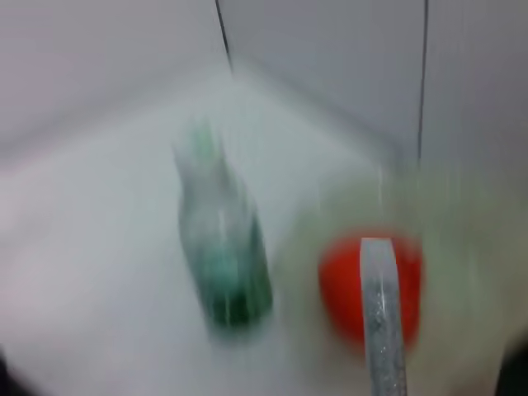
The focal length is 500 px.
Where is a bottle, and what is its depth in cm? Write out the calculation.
Position in the image: (220, 235)
Endpoints: (181, 237), (256, 219)
Span in the image = √((256 − 181)² + (237 − 219)²) = 77 px
Physical span ≈ 5.5 cm
Distance from the camera = focal length × physical span ÷ span in the image = 500 × 5.5 ÷ 77 = 35.7 cm
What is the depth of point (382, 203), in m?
0.47
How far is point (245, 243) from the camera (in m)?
0.35
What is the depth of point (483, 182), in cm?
44.1
